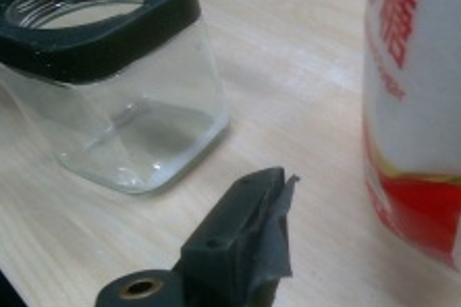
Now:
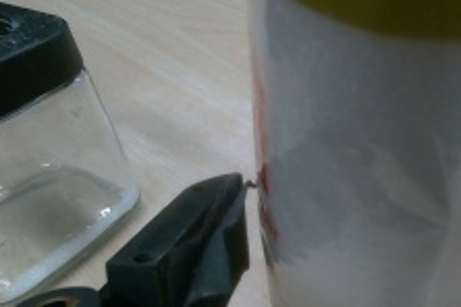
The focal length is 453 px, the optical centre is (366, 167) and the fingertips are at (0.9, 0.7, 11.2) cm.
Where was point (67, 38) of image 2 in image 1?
out of view
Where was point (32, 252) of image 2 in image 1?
[154, 160]
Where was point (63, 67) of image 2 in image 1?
[190, 12]
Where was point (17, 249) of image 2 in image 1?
[143, 159]
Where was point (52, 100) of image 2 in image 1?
[184, 37]
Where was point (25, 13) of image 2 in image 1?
out of view
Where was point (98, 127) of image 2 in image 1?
[206, 62]
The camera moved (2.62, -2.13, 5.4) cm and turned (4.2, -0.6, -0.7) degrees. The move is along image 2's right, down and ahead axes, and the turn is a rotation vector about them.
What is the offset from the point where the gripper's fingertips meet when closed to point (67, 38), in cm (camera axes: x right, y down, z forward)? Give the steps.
In image 1: out of view, so can't triangulate
Estimated depth ≈ 14.9 cm
Right of the camera ≈ -10.0 cm
Down from the camera ≈ -4.3 cm
Offset = (right, down, depth) - fingertips = (-10.0, -4.3, 14.9) - (0.9, 0.7, 11.2) = (-10.9, -5.0, 3.7) cm
Would the fingertips close on that exact spot? no
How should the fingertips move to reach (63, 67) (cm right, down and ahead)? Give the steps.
In image 1: (190, 12)
Lens distortion: small
Corrected for the turn = (190, 12) rotated by (-4.2, 0.6, 0.7) degrees = (201, 47)
Parallax in x = 201 - 63 = 138 px
Pixels from centre = 201 - 366 = -165 px
Depth = (focal length · move right - pixels from centre · move ahead) / parallax = (453 · 2.62 - (-165) · 5.4) / 138 = (1186.86 - (-891)) / 138 = 2077.86 / 138 = 15.1 cm
Right of the camera = (x - centre x) · depth / focal length = (63 - 366) · 15.1 / 453 = -10.1 cm
Down from the camera = (y - centre y) · depth / focal length = (67 - 167) · 15.1 / 453 = -3.3 cm
Offset = (right, down, depth) - fingertips = (-10.1, -3.3, 15.1) - (0.9, 0.7, 11.2) = (-11.0, -4.0, 3.9) cm
Would the fingertips close on that exact spot? no
